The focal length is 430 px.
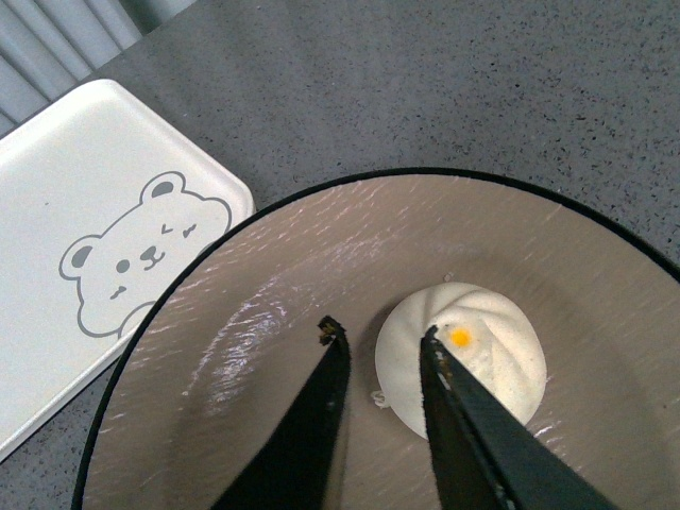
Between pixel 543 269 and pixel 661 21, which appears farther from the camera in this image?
pixel 661 21

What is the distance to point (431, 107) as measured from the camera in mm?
269

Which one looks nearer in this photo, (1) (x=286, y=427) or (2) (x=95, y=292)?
(1) (x=286, y=427)

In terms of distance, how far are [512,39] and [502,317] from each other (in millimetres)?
224

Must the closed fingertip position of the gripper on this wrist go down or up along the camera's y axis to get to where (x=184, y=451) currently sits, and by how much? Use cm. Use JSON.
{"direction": "down", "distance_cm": 5.2}

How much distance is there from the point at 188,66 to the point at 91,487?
34.5 centimetres

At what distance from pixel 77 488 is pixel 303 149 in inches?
8.45

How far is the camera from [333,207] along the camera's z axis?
188 millimetres

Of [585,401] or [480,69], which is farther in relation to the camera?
[480,69]

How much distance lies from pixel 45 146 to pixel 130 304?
22.6 centimetres

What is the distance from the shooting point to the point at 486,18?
0.30m

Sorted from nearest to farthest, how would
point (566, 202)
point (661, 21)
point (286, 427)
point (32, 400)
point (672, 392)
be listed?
1. point (286, 427)
2. point (672, 392)
3. point (566, 202)
4. point (32, 400)
5. point (661, 21)

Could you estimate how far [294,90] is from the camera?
316 millimetres

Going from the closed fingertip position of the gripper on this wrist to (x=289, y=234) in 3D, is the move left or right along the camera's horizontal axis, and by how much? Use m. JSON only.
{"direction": "left", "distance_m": 0.031}

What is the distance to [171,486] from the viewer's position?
153mm

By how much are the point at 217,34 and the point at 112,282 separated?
0.26 metres

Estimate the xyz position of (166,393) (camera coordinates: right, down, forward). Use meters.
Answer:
(-0.069, 0.053, 0.168)

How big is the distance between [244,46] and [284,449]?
38.0 cm

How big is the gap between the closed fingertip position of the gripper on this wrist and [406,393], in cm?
5.7

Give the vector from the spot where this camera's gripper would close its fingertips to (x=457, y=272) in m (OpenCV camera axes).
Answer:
(0.041, -0.017, 0.078)

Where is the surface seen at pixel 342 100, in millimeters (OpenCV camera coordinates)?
(3, -113, 296)

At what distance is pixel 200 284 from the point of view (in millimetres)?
182

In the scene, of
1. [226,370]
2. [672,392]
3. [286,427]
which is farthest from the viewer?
[226,370]

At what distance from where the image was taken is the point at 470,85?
0.27m

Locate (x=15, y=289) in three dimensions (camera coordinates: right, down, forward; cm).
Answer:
(-21.6, 1.9, 28.0)

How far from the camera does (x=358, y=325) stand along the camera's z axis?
0.623ft

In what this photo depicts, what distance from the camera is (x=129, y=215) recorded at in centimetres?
29.3
